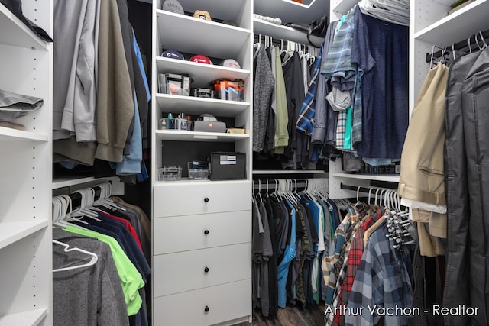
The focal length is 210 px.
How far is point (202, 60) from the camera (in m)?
1.391
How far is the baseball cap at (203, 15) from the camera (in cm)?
133.3
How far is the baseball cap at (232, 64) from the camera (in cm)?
146.2
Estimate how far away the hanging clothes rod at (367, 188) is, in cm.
139.1
